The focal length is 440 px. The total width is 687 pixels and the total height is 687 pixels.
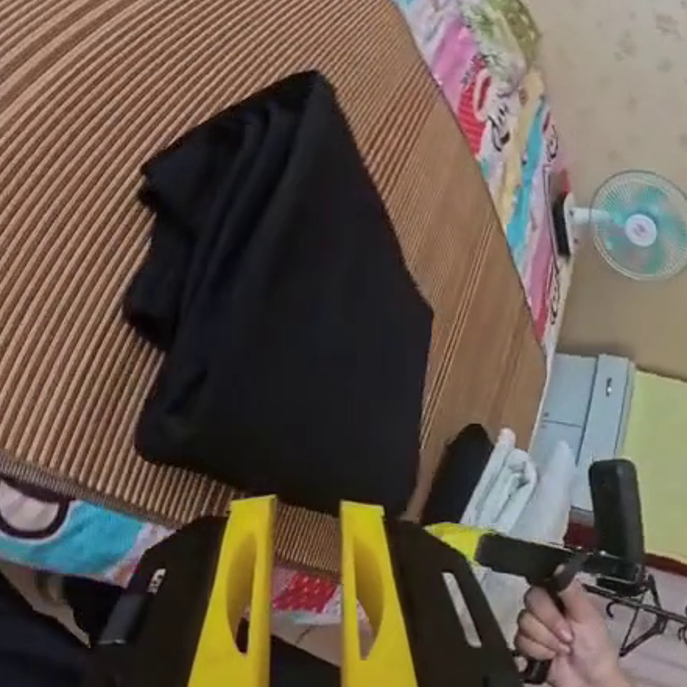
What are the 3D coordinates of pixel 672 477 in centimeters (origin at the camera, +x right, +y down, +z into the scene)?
(190.2, 58.1, 205.9)

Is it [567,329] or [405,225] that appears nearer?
[405,225]

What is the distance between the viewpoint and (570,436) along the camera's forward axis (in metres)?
2.35

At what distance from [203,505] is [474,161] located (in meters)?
0.92

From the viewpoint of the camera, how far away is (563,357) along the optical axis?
2.67m

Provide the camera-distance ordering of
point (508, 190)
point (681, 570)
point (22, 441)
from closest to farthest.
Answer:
point (22, 441)
point (508, 190)
point (681, 570)

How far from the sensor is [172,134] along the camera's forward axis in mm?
391

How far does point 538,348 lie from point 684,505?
1602 millimetres

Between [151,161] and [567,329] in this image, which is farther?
[567,329]

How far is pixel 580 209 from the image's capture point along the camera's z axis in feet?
5.46

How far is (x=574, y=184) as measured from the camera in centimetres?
173.3

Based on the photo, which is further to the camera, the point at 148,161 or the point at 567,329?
the point at 567,329

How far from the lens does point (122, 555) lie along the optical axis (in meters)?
0.33

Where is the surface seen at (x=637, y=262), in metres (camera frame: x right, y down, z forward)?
(1.067, -0.385, 1.478)

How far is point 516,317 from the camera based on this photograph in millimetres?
1201

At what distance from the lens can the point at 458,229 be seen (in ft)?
2.93

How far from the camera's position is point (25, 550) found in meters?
0.28

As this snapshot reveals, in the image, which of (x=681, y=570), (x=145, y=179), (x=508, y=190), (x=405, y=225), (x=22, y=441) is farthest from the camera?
(x=681, y=570)

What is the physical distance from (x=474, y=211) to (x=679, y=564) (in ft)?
7.56

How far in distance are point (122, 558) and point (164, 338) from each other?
0.20 meters

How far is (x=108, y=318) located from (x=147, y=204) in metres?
0.11

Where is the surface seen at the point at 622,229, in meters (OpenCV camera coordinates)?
(0.989, -0.490, 1.466)

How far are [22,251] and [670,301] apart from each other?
8.488 ft
